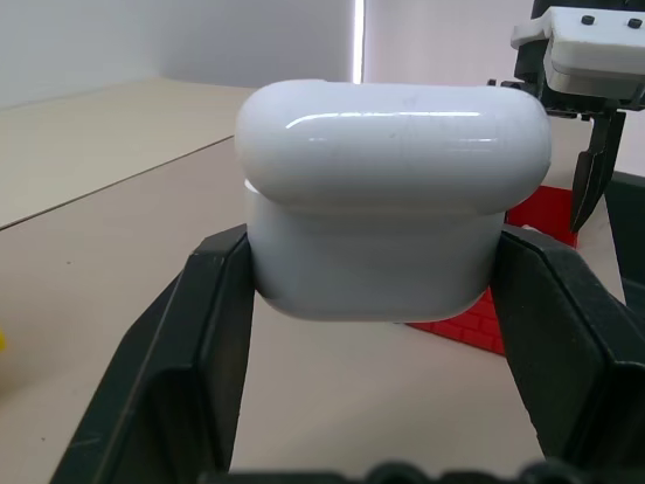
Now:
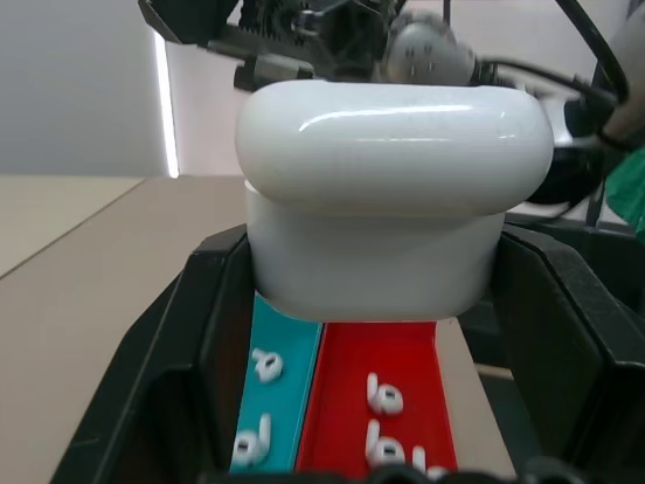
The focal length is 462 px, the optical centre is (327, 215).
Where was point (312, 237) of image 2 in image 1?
moved
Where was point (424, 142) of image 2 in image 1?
moved
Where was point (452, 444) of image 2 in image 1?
hidden
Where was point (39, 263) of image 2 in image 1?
hidden
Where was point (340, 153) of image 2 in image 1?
moved
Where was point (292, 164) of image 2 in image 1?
moved
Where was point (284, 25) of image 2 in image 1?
out of view
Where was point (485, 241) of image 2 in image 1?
on the gripper
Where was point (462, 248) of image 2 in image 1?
moved
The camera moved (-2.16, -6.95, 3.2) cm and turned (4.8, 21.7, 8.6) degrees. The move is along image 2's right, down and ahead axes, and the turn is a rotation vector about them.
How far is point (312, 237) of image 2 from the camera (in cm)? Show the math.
Match in image 1: it moved, so can't triangulate
Depth ≈ 8.6 cm
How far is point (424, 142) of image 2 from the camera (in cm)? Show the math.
Match in image 1: it moved, so can't triangulate
Depth ≈ 7.1 cm
